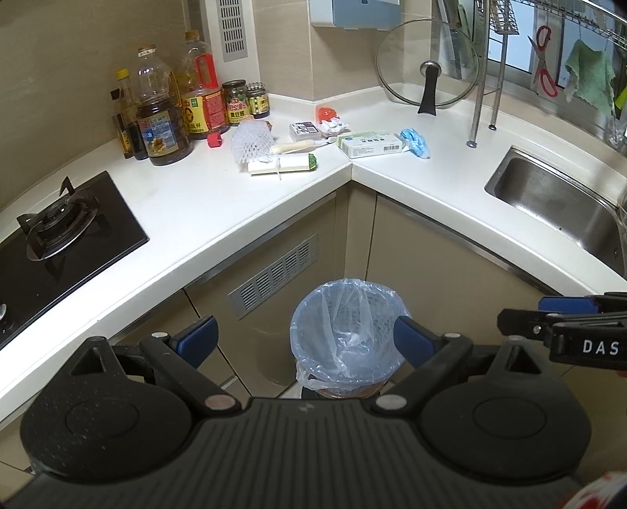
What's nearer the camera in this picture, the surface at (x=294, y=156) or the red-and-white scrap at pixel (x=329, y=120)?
The surface at (x=294, y=156), I think.
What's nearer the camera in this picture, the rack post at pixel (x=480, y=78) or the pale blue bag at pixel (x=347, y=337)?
The rack post, I think.
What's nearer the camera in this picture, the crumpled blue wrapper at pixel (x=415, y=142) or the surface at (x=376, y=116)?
The crumpled blue wrapper at pixel (x=415, y=142), I think.
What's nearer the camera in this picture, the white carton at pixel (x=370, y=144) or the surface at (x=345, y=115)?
The white carton at pixel (x=370, y=144), I think.
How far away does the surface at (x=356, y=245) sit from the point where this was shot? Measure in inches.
Depth: 27.5 inches.
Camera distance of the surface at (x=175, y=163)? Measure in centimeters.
It's about 60.0 centimeters away.
